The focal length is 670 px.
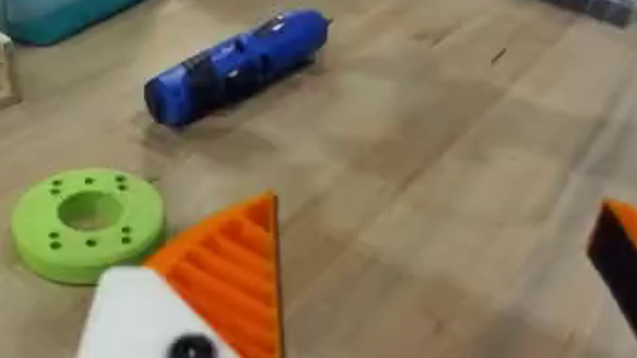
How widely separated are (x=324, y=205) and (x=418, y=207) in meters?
0.067

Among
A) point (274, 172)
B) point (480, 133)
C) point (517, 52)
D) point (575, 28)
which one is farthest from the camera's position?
point (575, 28)

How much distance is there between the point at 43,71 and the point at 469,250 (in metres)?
0.371

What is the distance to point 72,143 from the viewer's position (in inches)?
18.72

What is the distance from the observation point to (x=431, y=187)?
0.492 metres

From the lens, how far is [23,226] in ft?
1.221

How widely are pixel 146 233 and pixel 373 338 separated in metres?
0.141

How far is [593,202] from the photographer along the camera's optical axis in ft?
1.658

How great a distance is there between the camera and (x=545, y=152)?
1.819 feet

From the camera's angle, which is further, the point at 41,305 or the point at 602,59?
the point at 602,59

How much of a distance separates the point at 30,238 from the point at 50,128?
14.6 centimetres

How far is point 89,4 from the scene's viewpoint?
0.612m

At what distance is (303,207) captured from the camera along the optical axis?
1.488 ft

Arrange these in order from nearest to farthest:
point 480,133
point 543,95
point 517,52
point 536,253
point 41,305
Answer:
point 41,305 → point 536,253 → point 480,133 → point 543,95 → point 517,52

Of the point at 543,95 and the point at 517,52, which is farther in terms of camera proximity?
the point at 517,52

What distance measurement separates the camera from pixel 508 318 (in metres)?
0.398

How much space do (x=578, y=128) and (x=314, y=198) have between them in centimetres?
26.6

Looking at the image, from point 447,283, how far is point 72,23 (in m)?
0.409

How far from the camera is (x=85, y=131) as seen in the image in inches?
19.22

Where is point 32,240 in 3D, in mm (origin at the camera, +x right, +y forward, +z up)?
(-159, 363, -34)

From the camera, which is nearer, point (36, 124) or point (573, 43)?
point (36, 124)

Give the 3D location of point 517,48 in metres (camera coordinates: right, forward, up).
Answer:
(0.205, 0.711, 0.134)

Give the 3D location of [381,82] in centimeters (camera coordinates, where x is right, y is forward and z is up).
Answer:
(5.6, 61.4, 8.7)
